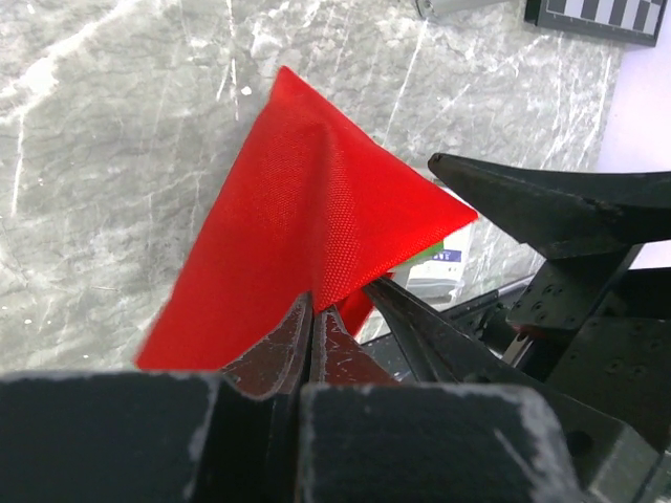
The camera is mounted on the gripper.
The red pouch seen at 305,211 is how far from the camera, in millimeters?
164 mm.
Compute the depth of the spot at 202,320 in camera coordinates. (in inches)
7.4 in.
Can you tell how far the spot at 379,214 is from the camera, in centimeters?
14.7 cm.
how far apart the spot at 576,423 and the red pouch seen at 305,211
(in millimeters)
113 mm.
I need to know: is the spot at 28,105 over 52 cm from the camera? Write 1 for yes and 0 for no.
0
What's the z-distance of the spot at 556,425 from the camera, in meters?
0.033 m.
